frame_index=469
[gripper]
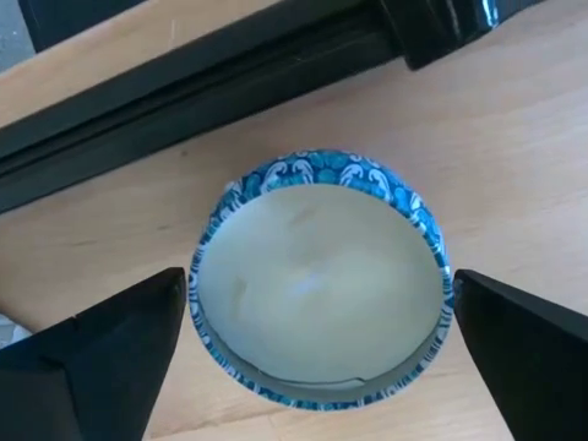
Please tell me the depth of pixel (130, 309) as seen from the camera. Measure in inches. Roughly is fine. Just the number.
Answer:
3
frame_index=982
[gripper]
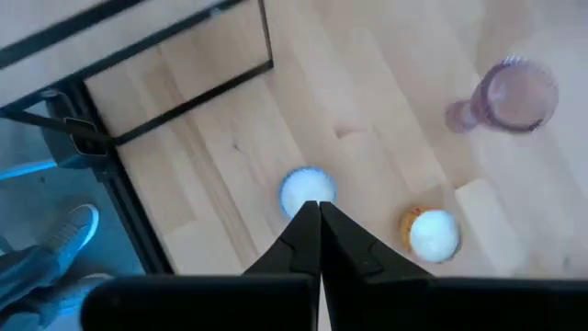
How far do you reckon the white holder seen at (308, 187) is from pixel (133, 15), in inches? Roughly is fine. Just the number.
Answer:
8
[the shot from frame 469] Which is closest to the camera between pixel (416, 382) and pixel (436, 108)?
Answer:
pixel (436, 108)
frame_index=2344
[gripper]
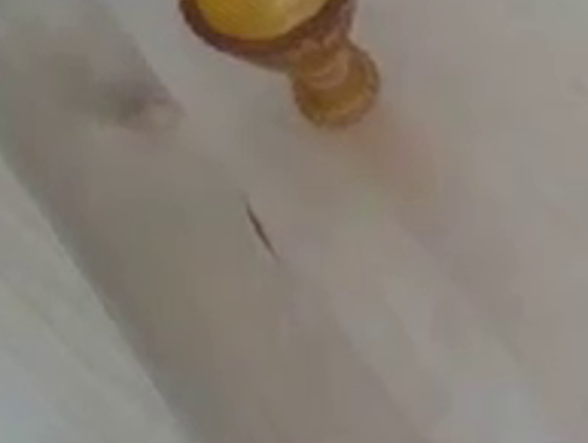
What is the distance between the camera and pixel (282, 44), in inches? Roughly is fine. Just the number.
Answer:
14
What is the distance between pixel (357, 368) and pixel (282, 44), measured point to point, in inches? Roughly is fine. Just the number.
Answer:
5
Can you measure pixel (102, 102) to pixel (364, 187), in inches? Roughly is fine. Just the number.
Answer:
5
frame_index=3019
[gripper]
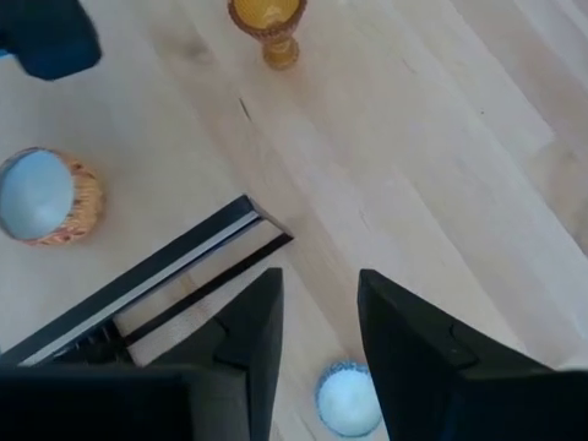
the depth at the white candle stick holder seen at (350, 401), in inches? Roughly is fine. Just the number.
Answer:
14
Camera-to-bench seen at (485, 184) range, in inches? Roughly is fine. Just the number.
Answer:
15
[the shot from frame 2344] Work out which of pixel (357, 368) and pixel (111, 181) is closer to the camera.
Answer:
pixel (357, 368)
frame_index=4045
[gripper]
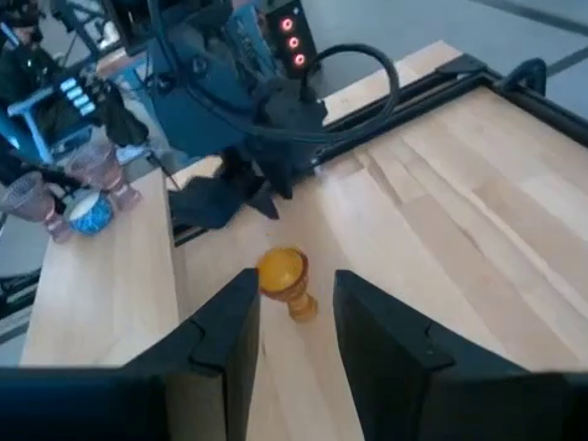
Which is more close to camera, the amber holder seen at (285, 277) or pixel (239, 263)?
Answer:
amber holder seen at (285, 277)
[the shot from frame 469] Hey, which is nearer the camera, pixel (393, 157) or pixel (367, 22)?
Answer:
pixel (367, 22)
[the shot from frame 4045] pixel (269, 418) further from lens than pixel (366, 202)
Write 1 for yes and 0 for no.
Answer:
0
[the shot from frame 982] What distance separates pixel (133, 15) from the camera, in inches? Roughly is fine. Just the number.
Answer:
8
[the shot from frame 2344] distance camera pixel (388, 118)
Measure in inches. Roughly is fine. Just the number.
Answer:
17
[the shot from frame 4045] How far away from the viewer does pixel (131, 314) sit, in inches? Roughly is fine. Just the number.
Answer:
16
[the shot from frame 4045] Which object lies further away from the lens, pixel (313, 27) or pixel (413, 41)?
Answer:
pixel (313, 27)
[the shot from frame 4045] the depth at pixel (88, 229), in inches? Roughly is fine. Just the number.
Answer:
20
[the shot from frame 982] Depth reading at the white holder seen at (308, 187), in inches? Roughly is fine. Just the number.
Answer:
12
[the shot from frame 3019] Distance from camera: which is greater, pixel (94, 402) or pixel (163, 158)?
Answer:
pixel (163, 158)
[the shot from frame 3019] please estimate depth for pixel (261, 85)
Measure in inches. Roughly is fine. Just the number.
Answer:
17
